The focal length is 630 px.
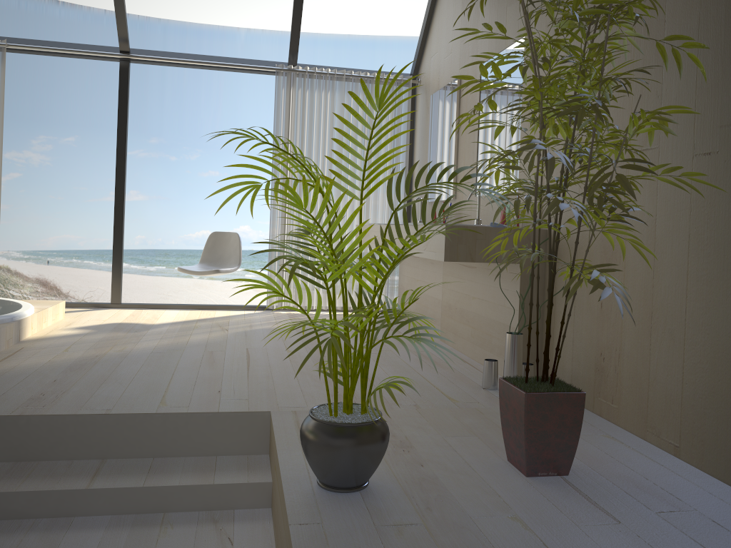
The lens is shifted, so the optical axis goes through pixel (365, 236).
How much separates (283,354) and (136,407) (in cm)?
121

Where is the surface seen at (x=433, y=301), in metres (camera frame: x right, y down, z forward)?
(0.48, 0.46, 4.49)

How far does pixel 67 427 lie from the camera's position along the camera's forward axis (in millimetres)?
2361

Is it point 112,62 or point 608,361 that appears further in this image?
point 112,62

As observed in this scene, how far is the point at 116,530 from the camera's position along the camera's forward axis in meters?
2.04

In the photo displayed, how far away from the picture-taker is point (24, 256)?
13.8m

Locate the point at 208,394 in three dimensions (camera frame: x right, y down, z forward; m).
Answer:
(-0.68, 0.68, 2.71)

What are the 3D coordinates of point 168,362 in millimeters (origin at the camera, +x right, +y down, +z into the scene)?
(-1027, 662, 3299)

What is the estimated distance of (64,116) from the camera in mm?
14149

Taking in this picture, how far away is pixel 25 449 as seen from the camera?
2.33 m

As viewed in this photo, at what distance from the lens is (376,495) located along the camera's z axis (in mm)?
1755

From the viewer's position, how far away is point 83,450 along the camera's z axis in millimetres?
2373

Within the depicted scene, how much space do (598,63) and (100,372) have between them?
256 cm

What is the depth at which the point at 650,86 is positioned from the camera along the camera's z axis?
2.39 m

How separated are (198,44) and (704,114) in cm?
1471

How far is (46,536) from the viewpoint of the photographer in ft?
6.50

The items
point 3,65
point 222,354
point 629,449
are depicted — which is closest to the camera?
point 629,449

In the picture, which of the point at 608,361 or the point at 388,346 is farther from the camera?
the point at 388,346

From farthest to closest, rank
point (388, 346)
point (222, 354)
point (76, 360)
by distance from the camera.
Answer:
point (388, 346)
point (222, 354)
point (76, 360)

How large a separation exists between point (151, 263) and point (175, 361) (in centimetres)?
1238

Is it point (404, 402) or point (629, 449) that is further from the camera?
point (404, 402)

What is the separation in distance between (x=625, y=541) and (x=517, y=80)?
103 inches

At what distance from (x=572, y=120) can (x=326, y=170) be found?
3.56 meters
